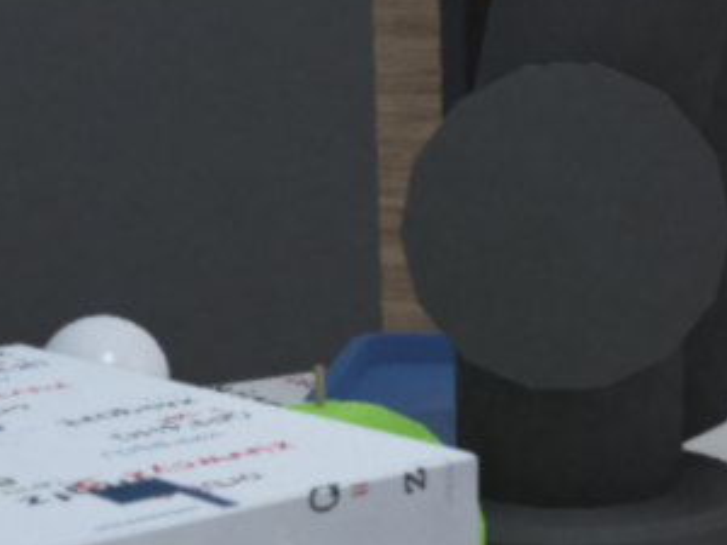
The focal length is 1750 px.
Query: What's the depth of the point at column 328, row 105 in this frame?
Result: roughly 1161 mm
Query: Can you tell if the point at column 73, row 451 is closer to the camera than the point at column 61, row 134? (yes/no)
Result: yes
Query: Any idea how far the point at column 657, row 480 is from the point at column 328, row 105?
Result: roughly 687 mm
